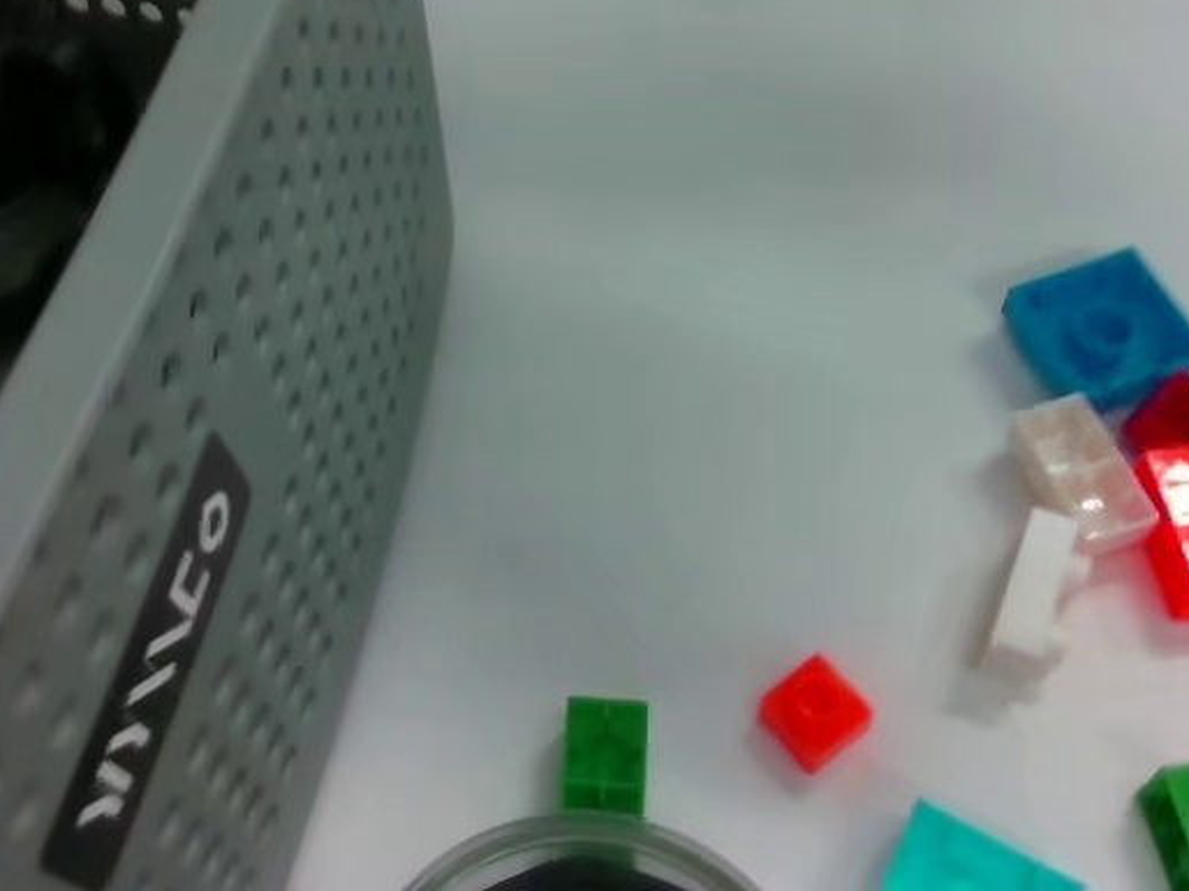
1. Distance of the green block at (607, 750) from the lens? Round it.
I'd say 26 cm.
